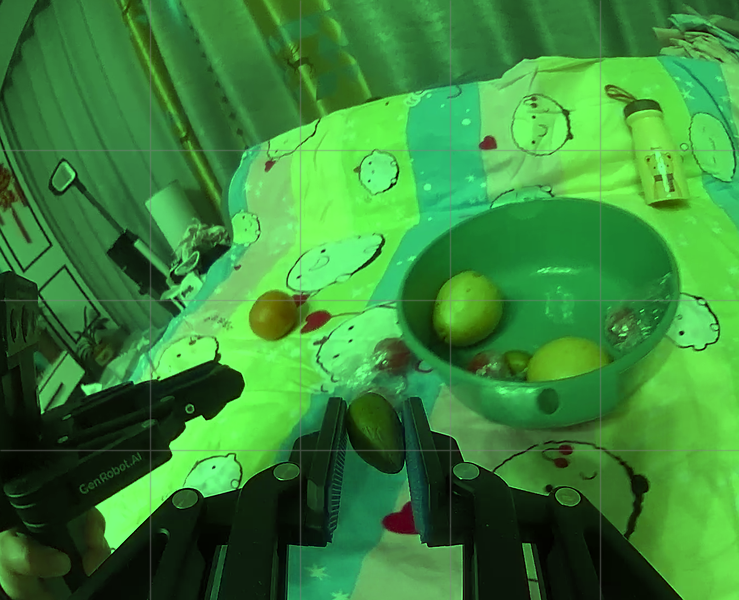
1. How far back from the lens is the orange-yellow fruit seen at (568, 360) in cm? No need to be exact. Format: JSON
{"result_cm": 17}
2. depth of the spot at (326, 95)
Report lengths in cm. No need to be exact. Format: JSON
{"result_cm": 87}
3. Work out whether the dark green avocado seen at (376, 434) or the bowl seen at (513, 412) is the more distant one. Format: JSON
{"result": "bowl"}
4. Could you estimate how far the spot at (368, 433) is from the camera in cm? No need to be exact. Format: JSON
{"result_cm": 10}
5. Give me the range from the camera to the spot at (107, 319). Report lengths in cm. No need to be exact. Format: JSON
{"result_cm": 195}
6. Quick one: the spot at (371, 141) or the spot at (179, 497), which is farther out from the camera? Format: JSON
{"result": "spot at (371, 141)"}
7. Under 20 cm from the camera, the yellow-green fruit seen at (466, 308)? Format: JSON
{"result": false}
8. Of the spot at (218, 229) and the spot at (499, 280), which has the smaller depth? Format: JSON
{"result": "spot at (499, 280)"}
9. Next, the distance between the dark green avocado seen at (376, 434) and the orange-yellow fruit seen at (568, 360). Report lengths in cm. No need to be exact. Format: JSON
{"result_cm": 14}
